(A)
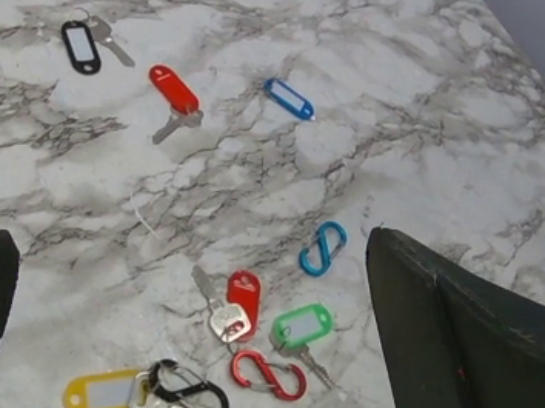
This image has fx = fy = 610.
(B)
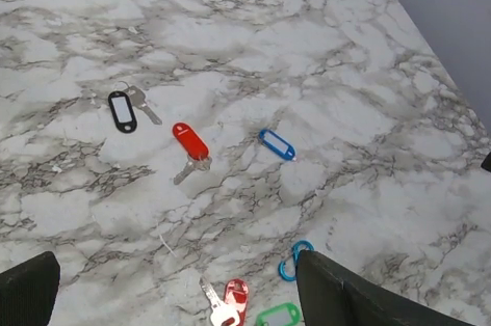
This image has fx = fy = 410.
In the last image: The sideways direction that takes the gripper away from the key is right.
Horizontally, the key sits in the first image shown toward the left.
